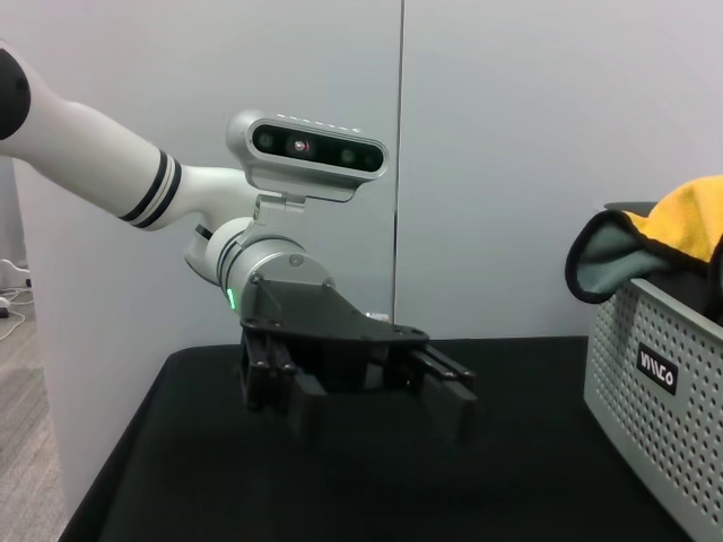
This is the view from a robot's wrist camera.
Q1. Tell me the distance from the viewpoint to the towel @ (662, 233). Round it.
A1. 51 centimeters

Q2. Tell me the distance from the viewpoint to the spot at (420, 272). Round it.
A2. 79 centimeters

Q3. Tell me the distance from the viewpoint to the spot at (212, 424). Round it.
A3. 59 centimeters

Q4. Tell me the distance from the viewpoint to the spot at (706, 237). Round it.
A4. 49 centimeters

Q5. Tell me the distance from the viewpoint to the spot at (441, 59). Round it.
A5. 72 centimeters

Q6. Tell me the distance from the viewpoint to the spot at (163, 445). Round it.
A6. 55 centimeters

